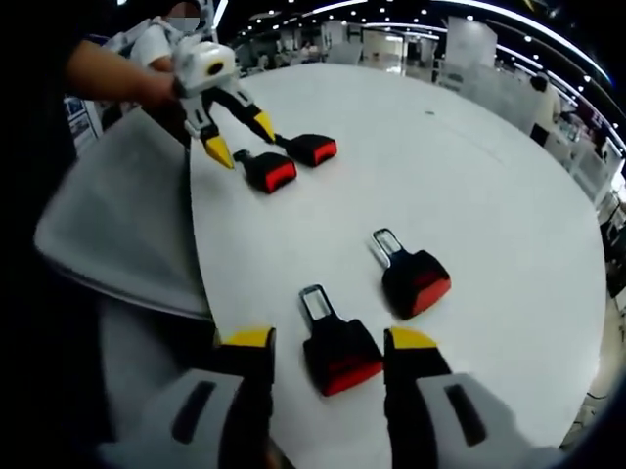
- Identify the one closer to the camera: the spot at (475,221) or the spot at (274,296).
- the spot at (274,296)
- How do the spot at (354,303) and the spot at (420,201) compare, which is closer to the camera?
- the spot at (354,303)
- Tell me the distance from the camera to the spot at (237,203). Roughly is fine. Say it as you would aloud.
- twenty-six centimetres
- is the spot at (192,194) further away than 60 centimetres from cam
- no
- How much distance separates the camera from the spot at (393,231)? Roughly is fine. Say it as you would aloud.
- twenty-one centimetres
